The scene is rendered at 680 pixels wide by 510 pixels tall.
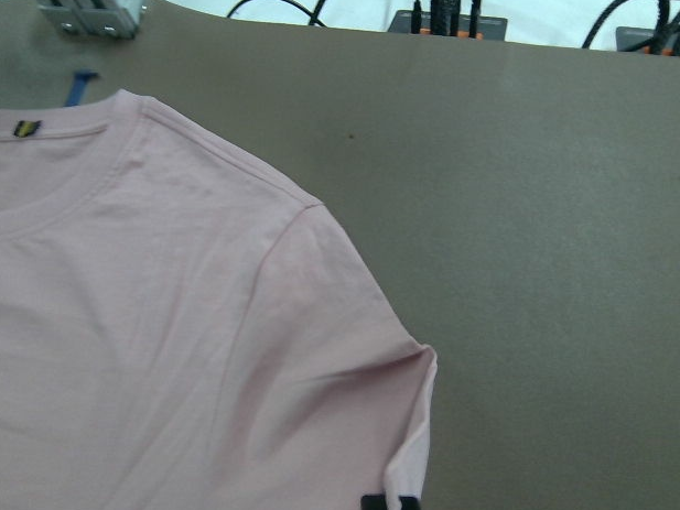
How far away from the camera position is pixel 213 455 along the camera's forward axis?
0.23 meters

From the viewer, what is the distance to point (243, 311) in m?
0.26

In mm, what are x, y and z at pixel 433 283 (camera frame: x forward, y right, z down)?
(249, 46, 14)

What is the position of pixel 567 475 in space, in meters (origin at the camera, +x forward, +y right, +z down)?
(0.210, 0.094, 0.091)

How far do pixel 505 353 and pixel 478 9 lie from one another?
0.27 meters

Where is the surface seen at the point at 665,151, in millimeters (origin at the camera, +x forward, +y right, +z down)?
(257, 166, -53)

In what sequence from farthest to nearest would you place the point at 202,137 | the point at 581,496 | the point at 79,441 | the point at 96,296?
the point at 202,137 > the point at 96,296 > the point at 79,441 > the point at 581,496

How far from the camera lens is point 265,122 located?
30.2 cm

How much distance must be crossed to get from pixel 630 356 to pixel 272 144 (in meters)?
0.21

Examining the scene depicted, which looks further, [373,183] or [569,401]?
[373,183]

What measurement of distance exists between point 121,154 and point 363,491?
0.758 ft

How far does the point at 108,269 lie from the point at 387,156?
16.3 centimetres

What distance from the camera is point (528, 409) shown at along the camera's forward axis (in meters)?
0.22

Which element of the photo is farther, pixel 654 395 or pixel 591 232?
pixel 591 232

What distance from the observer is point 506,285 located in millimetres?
244

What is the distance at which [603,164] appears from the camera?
0.852 ft

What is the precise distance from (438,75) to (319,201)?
105 mm

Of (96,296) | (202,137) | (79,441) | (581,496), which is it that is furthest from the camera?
(202,137)

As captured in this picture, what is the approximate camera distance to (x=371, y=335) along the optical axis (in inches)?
9.59

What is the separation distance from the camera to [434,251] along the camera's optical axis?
256 mm

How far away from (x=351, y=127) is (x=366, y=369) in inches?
5.43

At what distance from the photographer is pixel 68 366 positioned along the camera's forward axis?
25.7 centimetres
